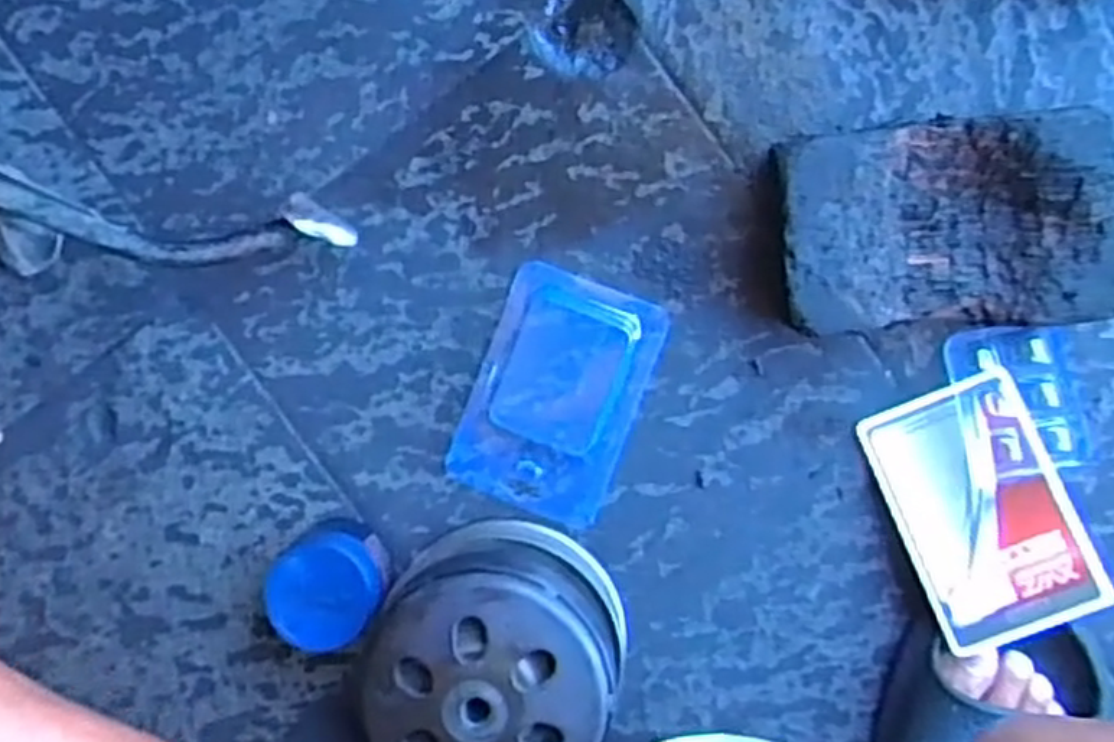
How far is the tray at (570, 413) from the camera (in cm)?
56.2
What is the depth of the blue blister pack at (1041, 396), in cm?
54.6
